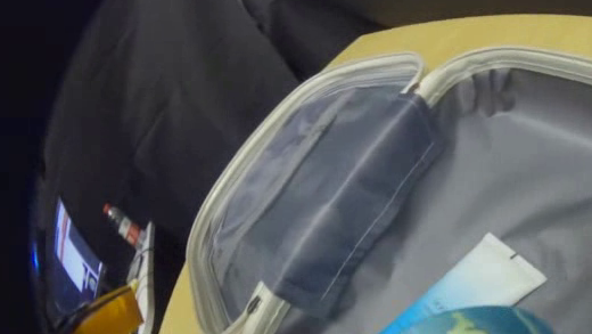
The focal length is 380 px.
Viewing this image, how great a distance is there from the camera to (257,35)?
0.707 m

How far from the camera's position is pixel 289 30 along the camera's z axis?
69.3cm

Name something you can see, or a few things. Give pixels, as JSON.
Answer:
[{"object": "tube", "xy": [465, 287]}]

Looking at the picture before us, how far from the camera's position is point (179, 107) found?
0.866 meters

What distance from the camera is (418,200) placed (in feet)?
0.909

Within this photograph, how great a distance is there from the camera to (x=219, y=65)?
77.1 centimetres

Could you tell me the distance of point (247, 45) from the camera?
0.726 meters
